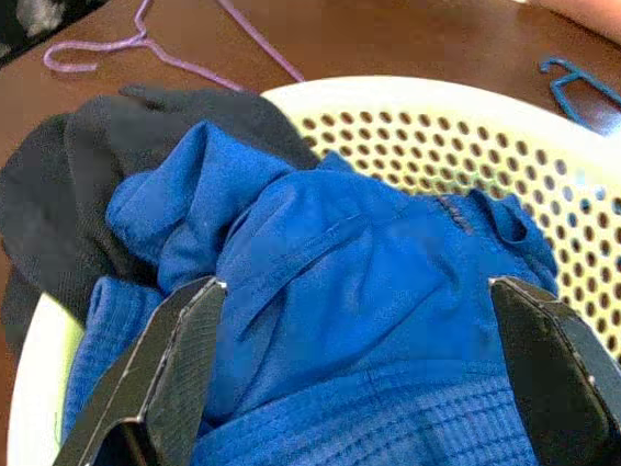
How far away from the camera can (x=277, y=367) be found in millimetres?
159

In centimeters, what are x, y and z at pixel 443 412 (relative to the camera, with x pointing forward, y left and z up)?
(13.8, -4.2, -5.6)

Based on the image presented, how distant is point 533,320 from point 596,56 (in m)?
0.510

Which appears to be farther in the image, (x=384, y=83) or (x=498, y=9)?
(x=498, y=9)

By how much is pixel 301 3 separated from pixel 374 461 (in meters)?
0.537

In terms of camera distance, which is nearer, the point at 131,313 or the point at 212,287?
the point at 212,287

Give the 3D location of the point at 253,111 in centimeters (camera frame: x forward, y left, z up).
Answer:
(26.2, 3.3, 7.1)

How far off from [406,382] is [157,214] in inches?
4.69

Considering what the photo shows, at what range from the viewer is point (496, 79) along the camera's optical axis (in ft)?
1.478

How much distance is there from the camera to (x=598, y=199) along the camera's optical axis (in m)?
0.247

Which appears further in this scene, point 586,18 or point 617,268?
point 586,18

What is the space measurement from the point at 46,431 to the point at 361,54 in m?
0.438

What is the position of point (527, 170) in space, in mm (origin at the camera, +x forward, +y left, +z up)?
(266, -131, 38)

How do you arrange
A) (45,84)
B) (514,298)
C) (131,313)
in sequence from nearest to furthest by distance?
(514,298)
(131,313)
(45,84)

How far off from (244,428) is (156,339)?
2.93 inches

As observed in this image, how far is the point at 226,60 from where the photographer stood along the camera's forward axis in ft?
1.544

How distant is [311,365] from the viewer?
16.1 centimetres

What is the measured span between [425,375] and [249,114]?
174 mm

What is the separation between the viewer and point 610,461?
0.064 m

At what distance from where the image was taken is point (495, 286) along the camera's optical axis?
0.107 meters

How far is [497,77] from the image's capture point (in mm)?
453

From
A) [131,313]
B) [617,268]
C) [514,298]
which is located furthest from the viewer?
[617,268]

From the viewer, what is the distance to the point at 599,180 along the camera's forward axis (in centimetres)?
24.4
